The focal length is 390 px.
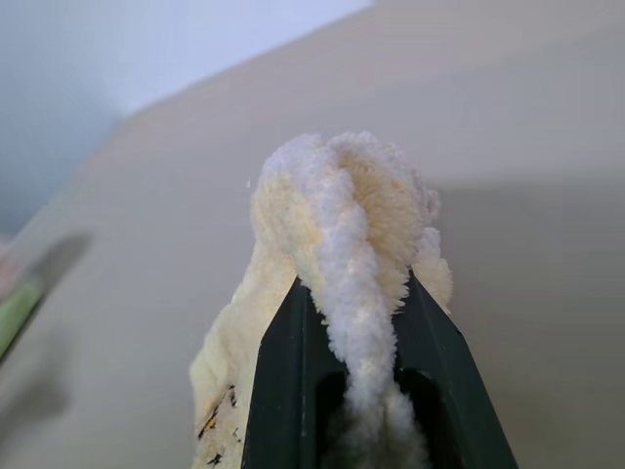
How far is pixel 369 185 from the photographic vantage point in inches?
3.29

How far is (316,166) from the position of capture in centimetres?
7.8

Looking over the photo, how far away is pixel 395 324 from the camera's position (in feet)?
0.212

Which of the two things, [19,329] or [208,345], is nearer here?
[208,345]

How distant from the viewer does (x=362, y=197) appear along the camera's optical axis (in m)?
0.082

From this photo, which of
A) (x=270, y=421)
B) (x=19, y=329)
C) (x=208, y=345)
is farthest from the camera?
(x=19, y=329)

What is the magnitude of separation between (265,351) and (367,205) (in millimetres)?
36

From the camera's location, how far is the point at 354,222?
0.068 meters

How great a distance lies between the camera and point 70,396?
27.8 cm

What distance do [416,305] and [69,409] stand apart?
295 millimetres

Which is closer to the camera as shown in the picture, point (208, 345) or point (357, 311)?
point (357, 311)

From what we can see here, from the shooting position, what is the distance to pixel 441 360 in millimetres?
60

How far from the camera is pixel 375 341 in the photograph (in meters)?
0.060

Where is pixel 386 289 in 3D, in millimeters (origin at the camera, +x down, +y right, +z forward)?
(10, 14, 68)

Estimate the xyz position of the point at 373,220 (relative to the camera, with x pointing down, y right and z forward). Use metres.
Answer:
(-0.003, 0.013, 0.078)

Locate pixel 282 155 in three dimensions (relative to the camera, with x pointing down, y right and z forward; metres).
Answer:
(-0.019, -0.006, 0.094)

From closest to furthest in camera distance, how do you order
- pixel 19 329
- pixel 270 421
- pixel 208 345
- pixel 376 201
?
pixel 270 421
pixel 376 201
pixel 208 345
pixel 19 329

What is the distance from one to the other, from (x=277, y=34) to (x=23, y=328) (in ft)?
1.504

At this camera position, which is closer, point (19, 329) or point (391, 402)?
point (391, 402)

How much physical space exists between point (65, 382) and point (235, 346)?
0.244 m

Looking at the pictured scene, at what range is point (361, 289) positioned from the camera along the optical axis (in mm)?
64

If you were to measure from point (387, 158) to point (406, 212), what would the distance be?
0.58 inches

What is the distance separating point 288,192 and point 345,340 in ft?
0.112
